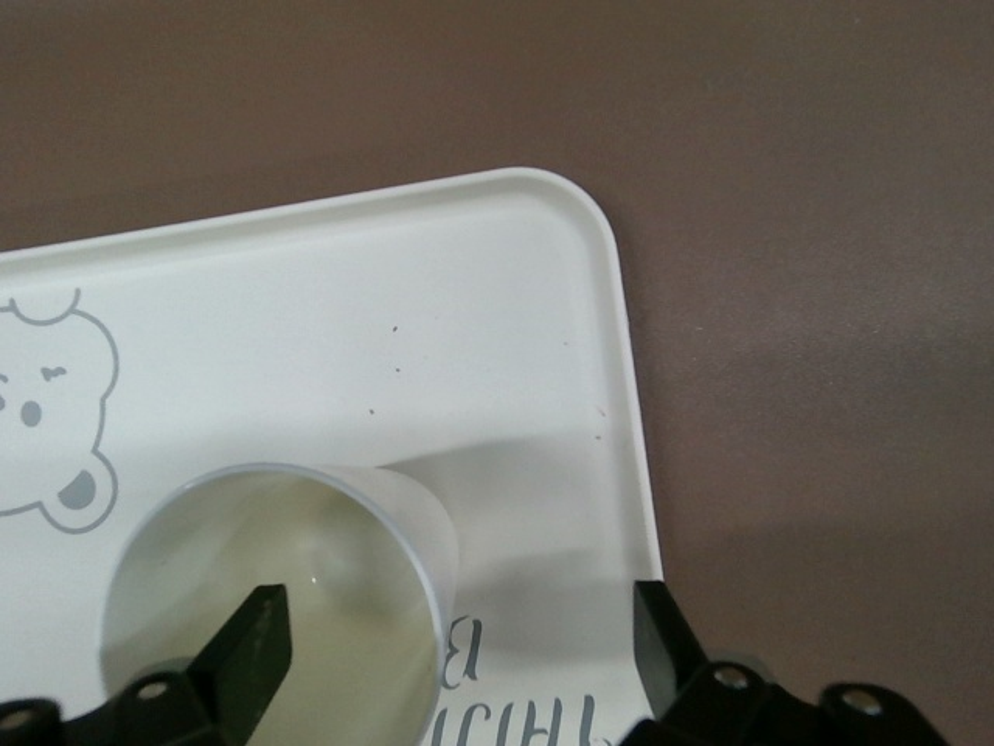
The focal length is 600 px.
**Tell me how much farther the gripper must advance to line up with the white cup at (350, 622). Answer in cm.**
Something like 3.4cm.

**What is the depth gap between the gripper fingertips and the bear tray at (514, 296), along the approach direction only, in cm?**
4.7cm more.

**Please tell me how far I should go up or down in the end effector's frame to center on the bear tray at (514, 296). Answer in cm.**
The gripper should go 8.1cm up.

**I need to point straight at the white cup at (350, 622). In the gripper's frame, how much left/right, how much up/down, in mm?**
It's 39mm left and 27mm down.

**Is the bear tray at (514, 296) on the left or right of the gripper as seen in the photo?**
The bear tray at (514, 296)? right.

